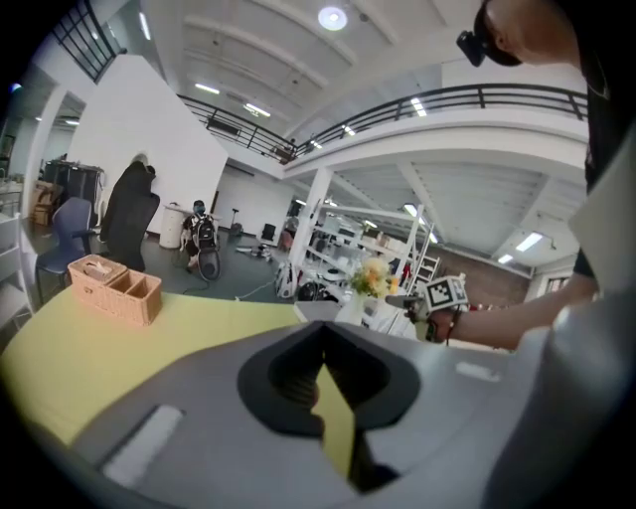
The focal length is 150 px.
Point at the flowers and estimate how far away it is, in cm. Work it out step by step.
Location: (373, 279)
Edges: (365, 296), (387, 263)
Span in pixels = sqrt((387 - 365)^2 + (296 - 263)^2) = 40 px
True span ≈ 14.1 cm
Distance from the camera = focal length * true span / span in pixels = 150 * 14.1 / 40 = 52.9 cm
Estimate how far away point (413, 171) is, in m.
2.068
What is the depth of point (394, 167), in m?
2.354
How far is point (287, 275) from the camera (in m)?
2.122
